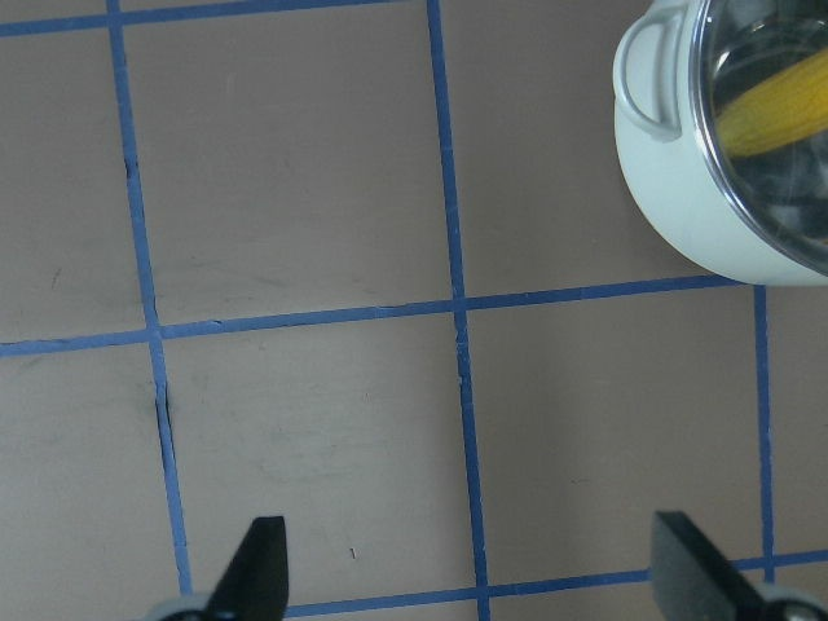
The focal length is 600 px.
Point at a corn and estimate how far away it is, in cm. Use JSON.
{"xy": [783, 110], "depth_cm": 37.5}
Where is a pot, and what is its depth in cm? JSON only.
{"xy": [743, 216], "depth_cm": 33.6}
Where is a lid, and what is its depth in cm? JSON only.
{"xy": [760, 51], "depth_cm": 41.6}
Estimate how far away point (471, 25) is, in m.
0.451
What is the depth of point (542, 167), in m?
0.461
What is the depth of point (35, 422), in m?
0.467
